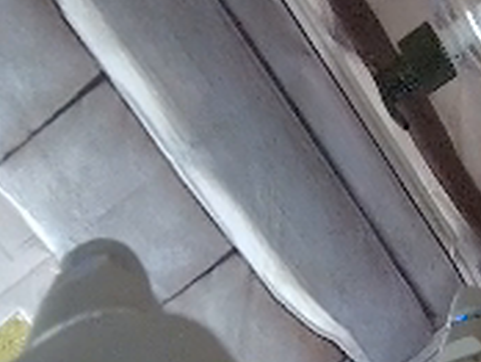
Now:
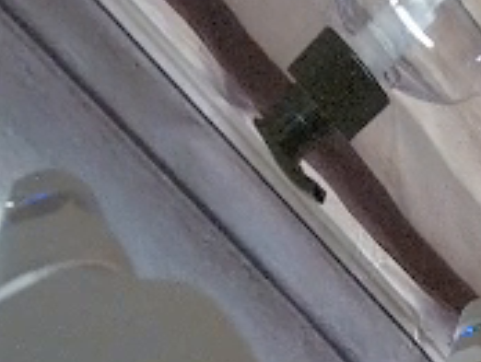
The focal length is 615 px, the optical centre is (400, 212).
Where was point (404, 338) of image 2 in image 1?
[443, 254]
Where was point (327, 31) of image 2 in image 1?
[424, 24]
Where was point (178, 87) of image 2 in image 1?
[299, 23]
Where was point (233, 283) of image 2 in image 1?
[317, 184]
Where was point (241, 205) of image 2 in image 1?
[332, 124]
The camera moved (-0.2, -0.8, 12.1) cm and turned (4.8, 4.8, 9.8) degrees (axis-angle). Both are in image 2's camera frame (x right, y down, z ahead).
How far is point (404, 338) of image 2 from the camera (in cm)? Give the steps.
Match in image 1: (443, 254)
Lens distortion: small, but non-square pixels can throw off triangulation
Estimated depth ≈ 52.9 cm
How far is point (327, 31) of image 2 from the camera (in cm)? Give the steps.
Match in image 1: (424, 24)
Lens distortion: small, but non-square pixels can throw off triangulation
Estimated depth ≈ 19.8 cm
